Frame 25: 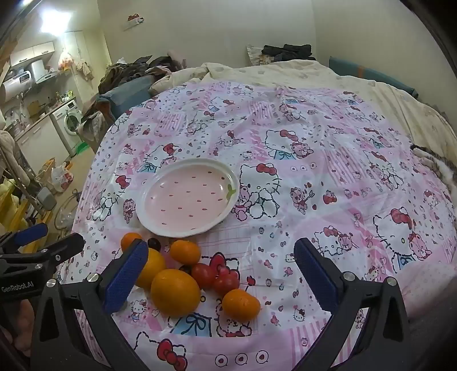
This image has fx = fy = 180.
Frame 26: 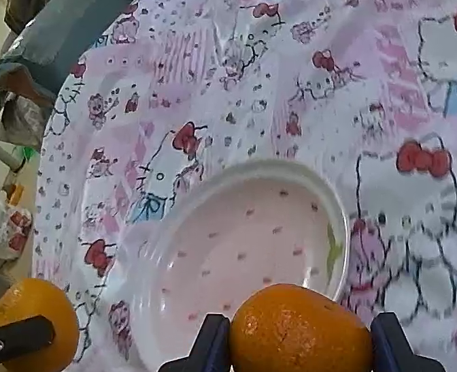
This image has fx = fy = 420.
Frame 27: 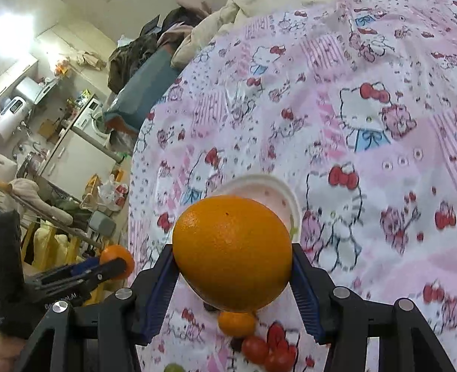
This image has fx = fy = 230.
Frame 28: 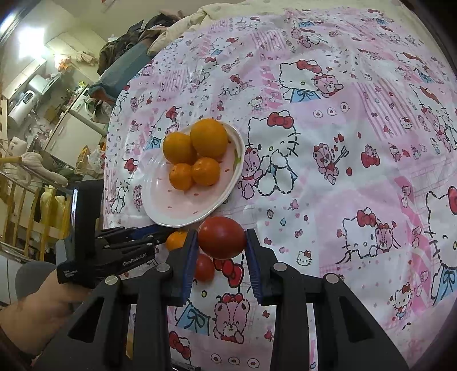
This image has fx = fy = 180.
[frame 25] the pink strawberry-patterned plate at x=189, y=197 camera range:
34.3 cm.
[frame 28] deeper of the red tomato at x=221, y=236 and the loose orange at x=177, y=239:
The loose orange.
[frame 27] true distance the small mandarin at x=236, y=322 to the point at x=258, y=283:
18.5 cm.
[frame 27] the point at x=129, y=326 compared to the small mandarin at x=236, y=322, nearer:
The point at x=129, y=326.
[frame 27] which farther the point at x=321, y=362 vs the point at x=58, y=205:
The point at x=58, y=205.
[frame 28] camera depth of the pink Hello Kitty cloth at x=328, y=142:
19.0 cm.
